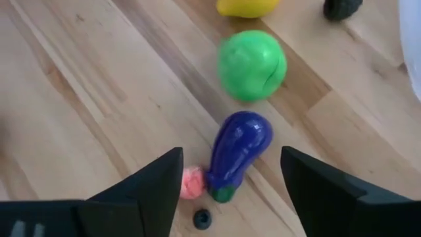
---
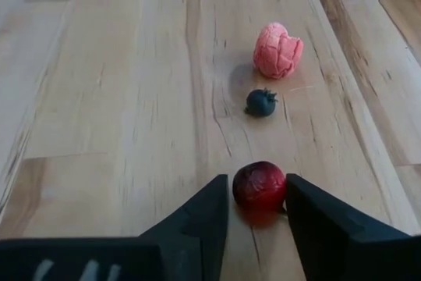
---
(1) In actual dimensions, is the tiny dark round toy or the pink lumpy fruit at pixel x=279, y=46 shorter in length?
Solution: tiny dark round toy
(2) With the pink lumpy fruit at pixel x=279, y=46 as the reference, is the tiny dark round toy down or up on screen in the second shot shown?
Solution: down
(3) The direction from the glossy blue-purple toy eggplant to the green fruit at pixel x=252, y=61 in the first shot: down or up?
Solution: up
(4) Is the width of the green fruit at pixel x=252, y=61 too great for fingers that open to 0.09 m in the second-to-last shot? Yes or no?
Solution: no
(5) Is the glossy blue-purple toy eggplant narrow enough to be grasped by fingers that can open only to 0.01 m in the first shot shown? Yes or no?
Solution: no
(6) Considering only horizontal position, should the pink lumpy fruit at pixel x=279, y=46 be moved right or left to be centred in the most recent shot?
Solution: left
